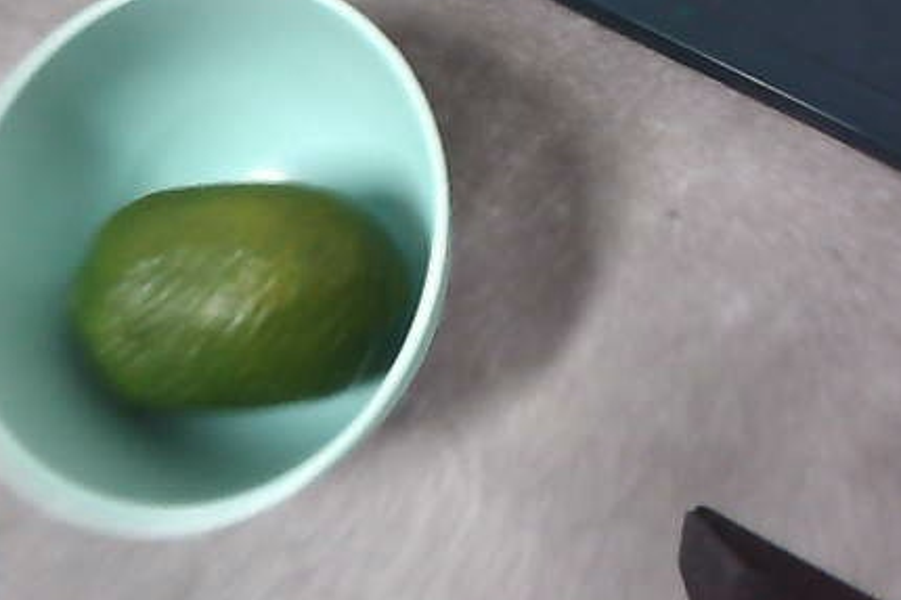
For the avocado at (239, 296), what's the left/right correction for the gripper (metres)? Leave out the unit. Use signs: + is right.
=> -0.021
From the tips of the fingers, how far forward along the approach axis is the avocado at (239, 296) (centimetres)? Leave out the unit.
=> 7.9
